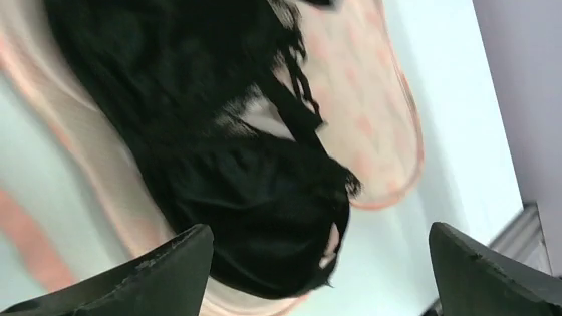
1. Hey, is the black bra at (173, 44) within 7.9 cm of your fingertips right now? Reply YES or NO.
NO
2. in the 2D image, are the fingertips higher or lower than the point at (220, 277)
higher
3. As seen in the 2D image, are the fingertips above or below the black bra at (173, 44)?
below
